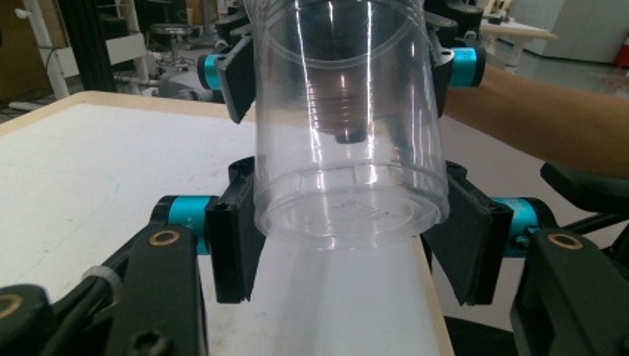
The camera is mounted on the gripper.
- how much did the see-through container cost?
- i can't tell its price from a photo.
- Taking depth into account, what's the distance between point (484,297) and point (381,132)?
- 5.2 cm
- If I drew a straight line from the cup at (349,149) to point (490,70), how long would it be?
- 25.0 cm
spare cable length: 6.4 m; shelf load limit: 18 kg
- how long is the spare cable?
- 6.4 m
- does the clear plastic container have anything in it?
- it looks empty.
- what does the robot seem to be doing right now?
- gripping a clear plastic container
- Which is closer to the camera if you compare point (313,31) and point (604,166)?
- point (313,31)
